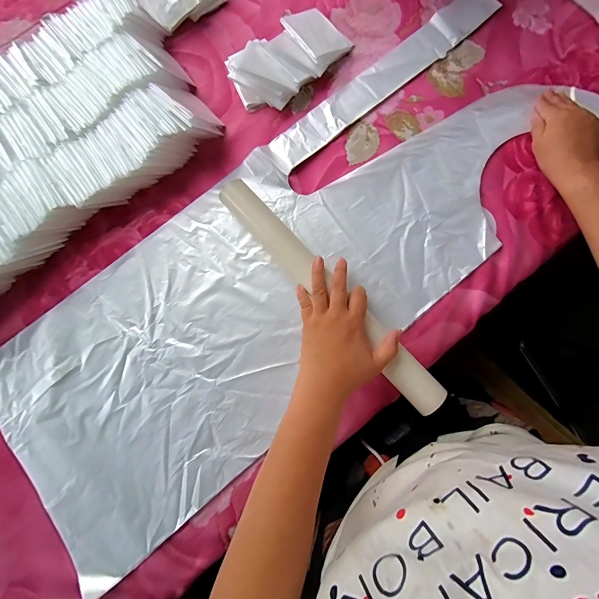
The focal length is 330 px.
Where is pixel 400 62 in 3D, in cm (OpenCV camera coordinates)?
(14.7, -34.4, 42.8)

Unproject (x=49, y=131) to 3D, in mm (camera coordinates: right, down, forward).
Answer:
(-324, -222, 428)

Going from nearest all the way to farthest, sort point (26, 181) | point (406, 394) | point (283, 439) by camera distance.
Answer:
point (283, 439), point (406, 394), point (26, 181)

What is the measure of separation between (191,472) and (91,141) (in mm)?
428

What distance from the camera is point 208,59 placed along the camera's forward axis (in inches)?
18.08

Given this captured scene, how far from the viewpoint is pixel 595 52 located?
1.299 ft

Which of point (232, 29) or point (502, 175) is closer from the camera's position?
point (502, 175)

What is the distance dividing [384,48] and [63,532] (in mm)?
744

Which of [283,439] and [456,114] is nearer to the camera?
[283,439]

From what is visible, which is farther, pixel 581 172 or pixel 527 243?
pixel 527 243

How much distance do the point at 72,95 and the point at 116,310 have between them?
11.33 inches

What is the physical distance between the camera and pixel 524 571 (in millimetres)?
192

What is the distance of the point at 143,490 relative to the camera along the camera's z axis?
42.3 cm

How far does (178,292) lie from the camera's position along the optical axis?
439 millimetres

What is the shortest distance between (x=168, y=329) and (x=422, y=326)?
32.2 centimetres

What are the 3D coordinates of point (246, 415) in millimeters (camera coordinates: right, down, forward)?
(-62, 135, 417)

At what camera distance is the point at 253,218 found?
0.407 metres

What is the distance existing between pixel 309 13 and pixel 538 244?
1.481ft

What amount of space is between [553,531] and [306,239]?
0.344 metres

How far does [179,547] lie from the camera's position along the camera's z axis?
1.369 feet

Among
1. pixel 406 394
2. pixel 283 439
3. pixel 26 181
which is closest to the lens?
pixel 283 439

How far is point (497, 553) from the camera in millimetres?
209

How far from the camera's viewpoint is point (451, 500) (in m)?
0.245
